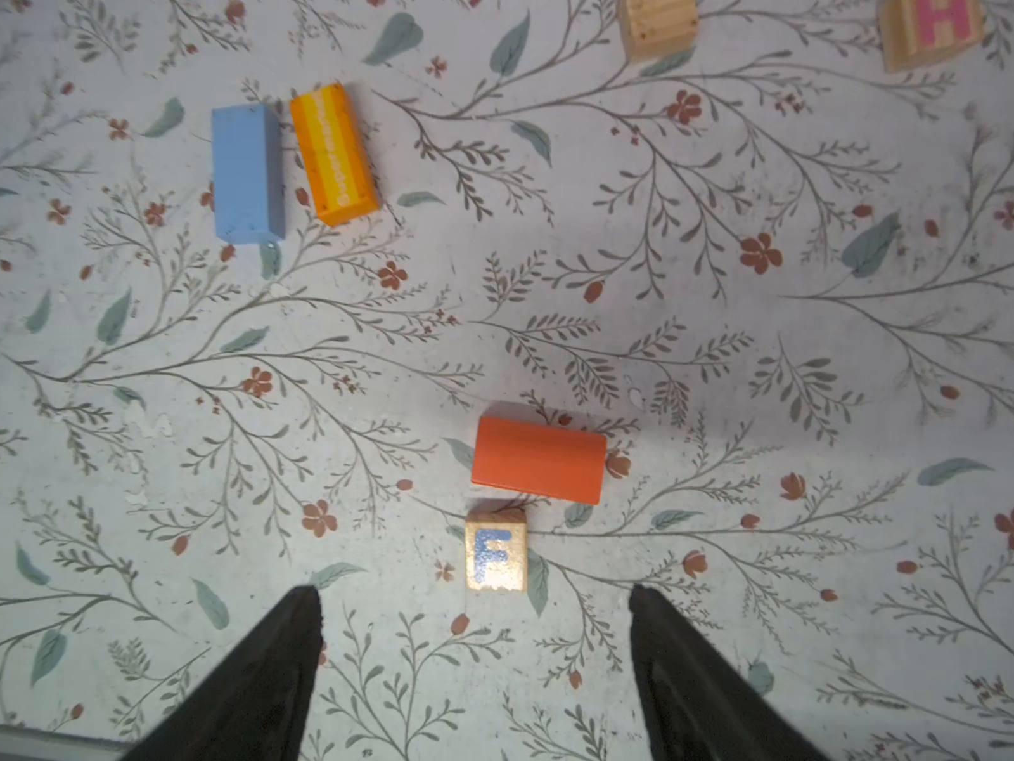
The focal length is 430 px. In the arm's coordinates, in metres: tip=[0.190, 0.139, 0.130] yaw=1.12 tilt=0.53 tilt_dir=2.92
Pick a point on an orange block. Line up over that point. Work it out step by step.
Orange block: pixel (532, 458)
Going straight down, the gripper lands at: (503, 488)
Gap right in the image ≈ 0.014 m
Gap up in the image ≈ 0.017 m
Image right, in the arm's axes = (cos(yaw), sin(yaw)) = (cos(1.12), sin(1.12)) = (0.436, 0.900)
Image up, in the arm's axes = (-sin(yaw), cos(yaw)) = (-0.900, 0.436)
Move = gap right × image right + gap up × image up = 0.014 × (0.436, 0.900) + 0.017 × (-0.900, 0.436) = (-0.009, 0.020) m
Target = tip + move = (0.190, 0.139) + (-0.009, 0.020) = (0.181, 0.159) m
Distance to move = √((-0.009)² + 0.020²) = 0.022 m
Already lined up (within 0.02 m)? 0.022 ≥ 0.02, so no
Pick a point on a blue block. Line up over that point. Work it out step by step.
Blue block: pixel (249, 217)
Going straight down, the gripper lands at: (503, 488)
Gap right in the image ≈ -0.123 m
Gap up in the image ≈ 0.127 m
Image right, in the arm's axes = (cos(yaw), sin(yaw)) = (cos(1.12), sin(1.12)) = (0.436, 0.900)
Image up, in the arm's axes = (-sin(yaw), cos(yaw)) = (-0.900, 0.436)
Move = gap right × image right + gap up × image up = -0.123 × (0.436, 0.900) + 0.127 × (-0.900, 0.436) = (-0.168, -0.055) m
Target = tip + move = (0.190, 0.139) + (-0.168, -0.055) = (0.022, 0.084) m
Distance to move = √((-0.168)² + (-0.055)²) = 0.177 m
Already lined up (within 0.02 m)? 0.177 ≥ 0.02, so no
